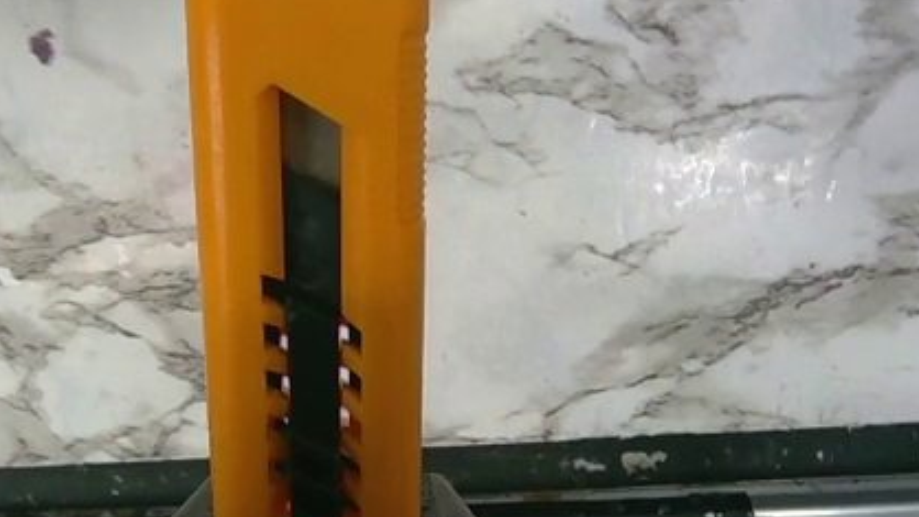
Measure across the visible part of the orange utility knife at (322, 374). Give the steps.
Actual size ≈ 2.2 cm
Endpoints: (207, 374), (421, 374)
Size in the image = 421 - 207 = 214 px
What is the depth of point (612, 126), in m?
0.232
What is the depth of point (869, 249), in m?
0.235
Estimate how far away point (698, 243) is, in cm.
24.2
